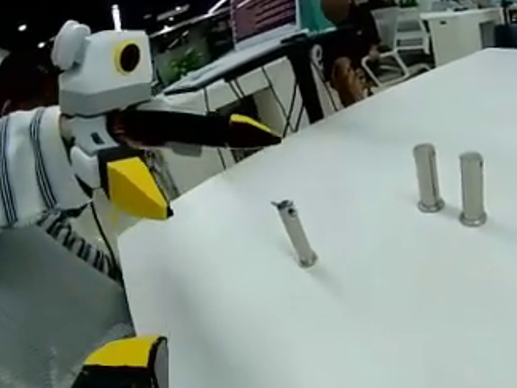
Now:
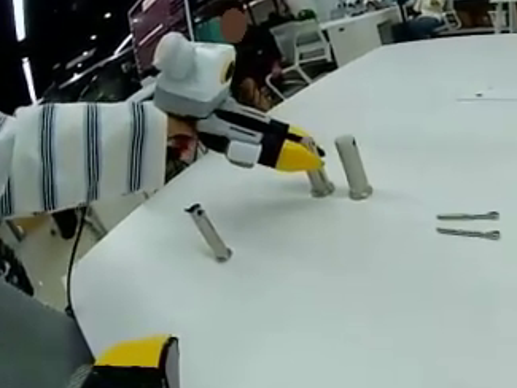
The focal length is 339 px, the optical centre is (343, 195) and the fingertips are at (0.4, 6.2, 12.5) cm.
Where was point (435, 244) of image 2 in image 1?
out of view
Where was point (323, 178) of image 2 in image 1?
[435, 192]
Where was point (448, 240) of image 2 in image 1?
out of view
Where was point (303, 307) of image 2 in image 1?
[396, 347]
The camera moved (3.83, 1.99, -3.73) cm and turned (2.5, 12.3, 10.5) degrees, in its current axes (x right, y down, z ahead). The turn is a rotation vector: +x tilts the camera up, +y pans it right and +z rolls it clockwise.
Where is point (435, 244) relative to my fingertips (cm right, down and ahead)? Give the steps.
In image 1: out of view, so can't triangulate
Depth ≈ 25.9 cm
Right of the camera ≈ 7.2 cm
Down from the camera ≈ 3.9 cm
Offset = (right, down, depth) − fingertips = (7.2, 3.9, 25.9) − (0.4, 6.2, 12.5) = (6.8, -2.3, 13.4) cm
Between the fingers? no
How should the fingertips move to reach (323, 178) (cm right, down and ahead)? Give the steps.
In image 1: (435, 192)
Lens distortion: small
Without the rotation = (435, 192) rotated by (-2.5, -12.3, -10.5) degrees = (360, 197)
Disparity in x = 360 − 323 = 37 px
Pixels from centre = 360 − 343 = 17 px
Depth = (focal length × move right − pixels from centre × move ahead) / disparity = (339 × 3.83 − 17 × (-3.73)) / 37 = (1298.37 − (-63.41)) / 37 = 1361.78 / 37 = 36.8 cm
Right of the camera = (x − centre x) × depth / focal length = (323 − 343) × 36.8 / 339 = -2.2 cm
Down from the camera = (y − centre y) × depth / focal length = (178 − 195) × 36.8 / 339 = -1.8 cm
Offset = (right, down, depth) − fingertips = (-2.2, -1.8, 36.8) − (0.4, 6.2, 12.5) = (-2.6, -8.0, 24.3) cm
Between the fingers? no
